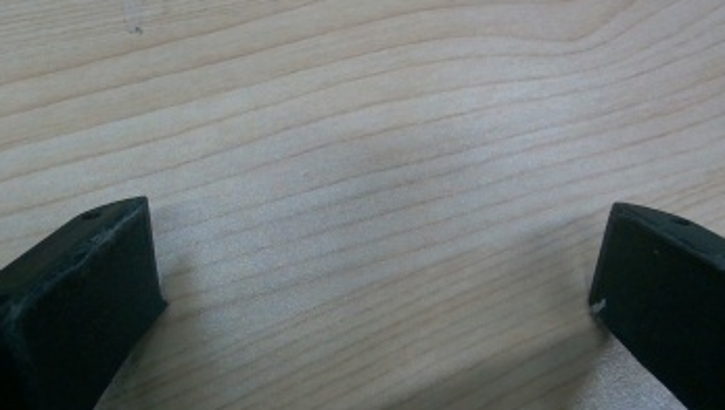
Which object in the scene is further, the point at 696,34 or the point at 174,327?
the point at 696,34

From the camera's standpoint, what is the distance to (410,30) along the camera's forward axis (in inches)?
5.54

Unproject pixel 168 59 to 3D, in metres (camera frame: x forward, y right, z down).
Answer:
(0.131, -0.058, -0.043)

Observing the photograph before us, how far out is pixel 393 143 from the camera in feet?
0.43

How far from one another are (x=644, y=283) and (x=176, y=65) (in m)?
0.13

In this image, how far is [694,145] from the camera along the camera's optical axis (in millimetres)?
144

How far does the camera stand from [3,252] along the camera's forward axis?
0.11 meters

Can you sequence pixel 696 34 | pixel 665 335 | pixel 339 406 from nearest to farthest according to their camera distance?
pixel 665 335 → pixel 339 406 → pixel 696 34

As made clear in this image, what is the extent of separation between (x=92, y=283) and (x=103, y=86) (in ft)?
0.27

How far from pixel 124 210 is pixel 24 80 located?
81mm

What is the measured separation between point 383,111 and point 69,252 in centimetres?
9.1

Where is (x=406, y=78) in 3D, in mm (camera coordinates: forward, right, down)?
(137, 13, -38)

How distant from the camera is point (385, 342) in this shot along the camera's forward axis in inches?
4.47

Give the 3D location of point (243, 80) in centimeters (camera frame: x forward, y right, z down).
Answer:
(13.2, -3.5, -3.7)

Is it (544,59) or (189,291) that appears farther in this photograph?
(544,59)

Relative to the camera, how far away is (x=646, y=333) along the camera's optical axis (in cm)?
8.7

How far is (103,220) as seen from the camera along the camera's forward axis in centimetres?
7.5

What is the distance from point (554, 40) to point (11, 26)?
0.555 feet

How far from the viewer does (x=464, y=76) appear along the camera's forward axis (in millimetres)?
139

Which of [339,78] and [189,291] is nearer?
[189,291]

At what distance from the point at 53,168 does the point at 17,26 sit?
0.05 metres

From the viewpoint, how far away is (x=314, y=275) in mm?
117

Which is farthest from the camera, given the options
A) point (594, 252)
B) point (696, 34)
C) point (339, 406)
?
point (696, 34)
